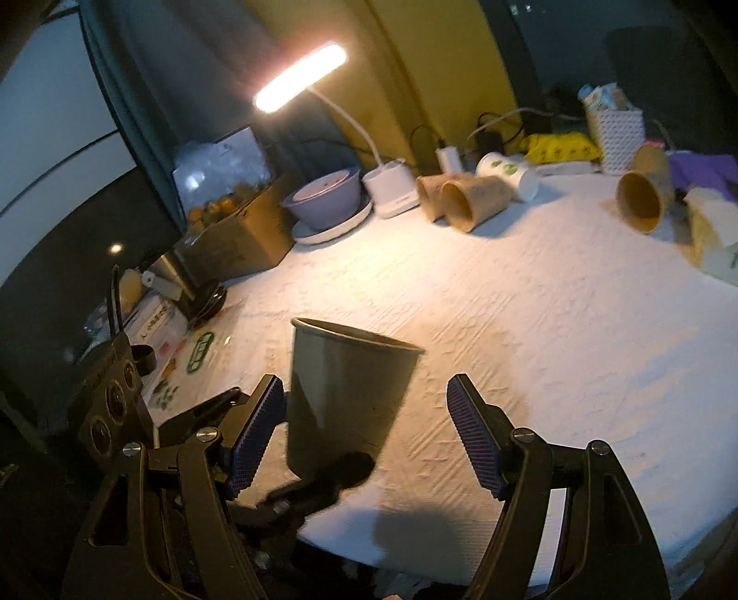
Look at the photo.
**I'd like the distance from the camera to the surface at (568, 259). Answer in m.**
About 0.25 meters.

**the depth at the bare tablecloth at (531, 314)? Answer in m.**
About 0.22 meters.

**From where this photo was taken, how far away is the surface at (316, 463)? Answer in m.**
About 0.11 meters.

